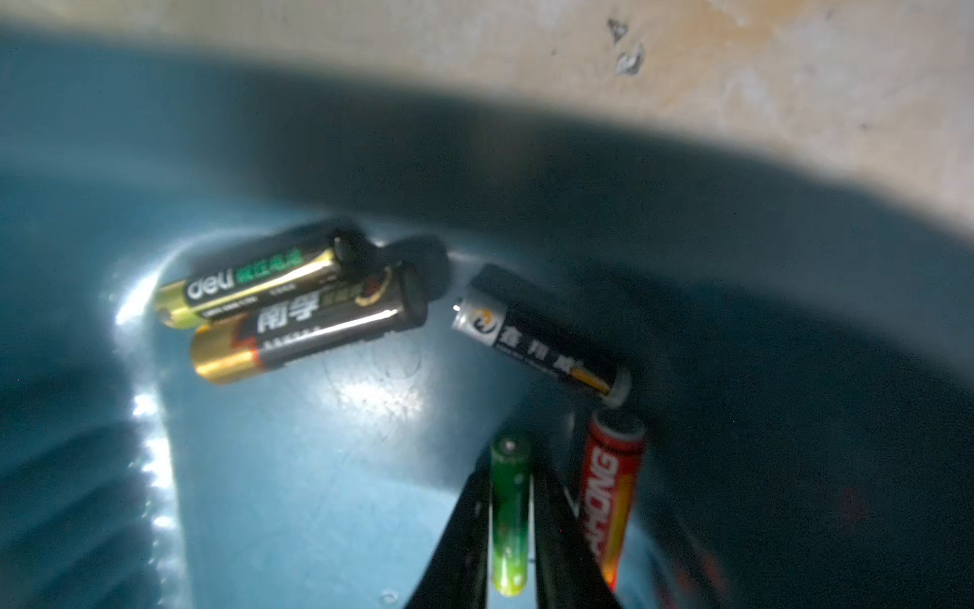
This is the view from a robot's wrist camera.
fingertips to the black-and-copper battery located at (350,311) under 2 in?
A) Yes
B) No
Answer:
B)
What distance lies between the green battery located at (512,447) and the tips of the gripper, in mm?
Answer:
20 mm.
